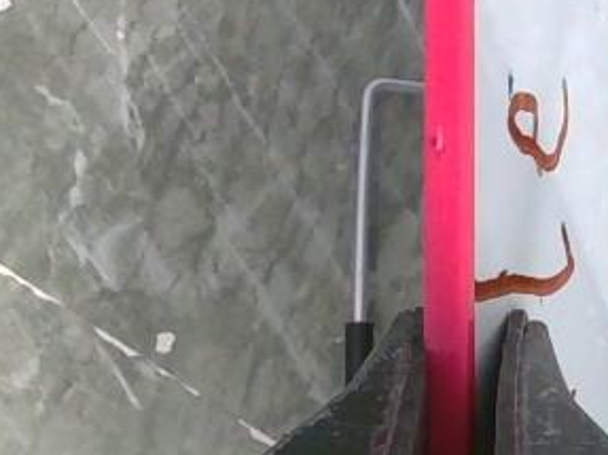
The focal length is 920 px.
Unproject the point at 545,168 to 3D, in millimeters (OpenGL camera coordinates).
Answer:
(44, 11, -162)

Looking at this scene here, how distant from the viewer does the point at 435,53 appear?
12.8 cm

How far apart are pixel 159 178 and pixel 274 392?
8.5 cm

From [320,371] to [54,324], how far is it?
0.09m

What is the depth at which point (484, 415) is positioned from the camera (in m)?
0.12

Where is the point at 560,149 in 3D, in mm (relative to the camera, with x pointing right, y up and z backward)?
(49, 15, -172)

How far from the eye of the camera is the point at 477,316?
0.412 feet

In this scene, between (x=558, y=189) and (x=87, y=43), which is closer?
(x=558, y=189)

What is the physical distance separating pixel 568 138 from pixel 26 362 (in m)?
0.21

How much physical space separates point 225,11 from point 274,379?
132 mm

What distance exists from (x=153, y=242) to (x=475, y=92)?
0.704ft

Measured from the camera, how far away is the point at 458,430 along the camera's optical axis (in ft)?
0.39

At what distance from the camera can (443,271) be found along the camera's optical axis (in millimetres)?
124

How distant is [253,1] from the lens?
0.34 metres

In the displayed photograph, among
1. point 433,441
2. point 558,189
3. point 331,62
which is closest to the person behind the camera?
point 433,441

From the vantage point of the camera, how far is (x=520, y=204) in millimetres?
147

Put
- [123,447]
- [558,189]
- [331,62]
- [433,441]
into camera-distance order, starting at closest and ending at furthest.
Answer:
[433,441]
[558,189]
[123,447]
[331,62]

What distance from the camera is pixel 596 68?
19.9 cm

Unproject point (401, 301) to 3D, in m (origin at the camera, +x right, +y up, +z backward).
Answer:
(0.038, -0.028, -0.350)

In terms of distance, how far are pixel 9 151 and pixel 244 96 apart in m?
0.08

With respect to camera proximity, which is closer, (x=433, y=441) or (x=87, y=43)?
(x=433, y=441)

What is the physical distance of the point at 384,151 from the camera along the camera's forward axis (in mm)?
351

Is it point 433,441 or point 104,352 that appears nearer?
point 433,441
